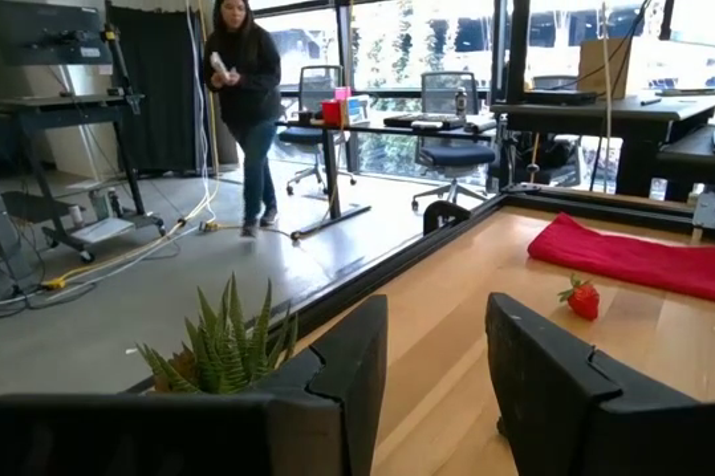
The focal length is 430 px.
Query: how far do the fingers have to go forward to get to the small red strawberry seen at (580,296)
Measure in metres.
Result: 0.32 m
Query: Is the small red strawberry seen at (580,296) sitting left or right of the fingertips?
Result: Right
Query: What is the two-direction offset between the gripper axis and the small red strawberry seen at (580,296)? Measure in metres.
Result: Right: 0.18 m; down: 0.16 m
